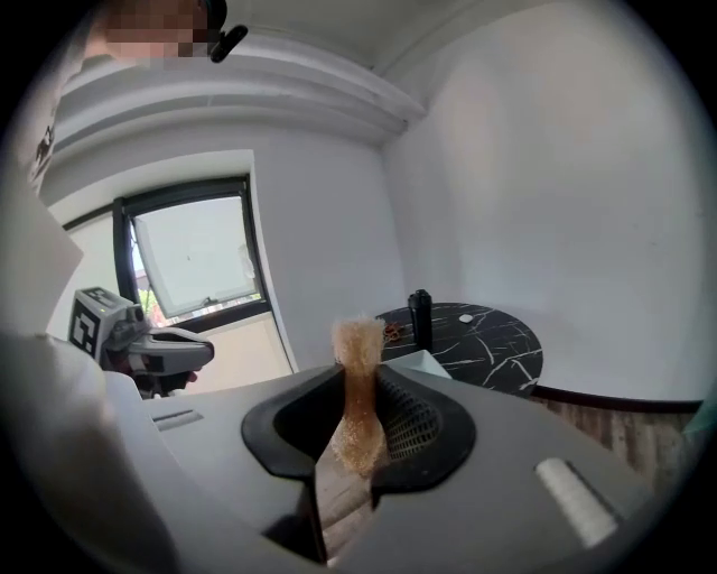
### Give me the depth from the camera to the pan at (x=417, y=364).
19.9 in.

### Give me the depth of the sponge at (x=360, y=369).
4.0 in.

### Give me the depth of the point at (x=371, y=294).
49.6 in.

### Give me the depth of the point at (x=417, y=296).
22.8 in.

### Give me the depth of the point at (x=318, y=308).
39.1 in.

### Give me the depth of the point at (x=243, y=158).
29.1 in.

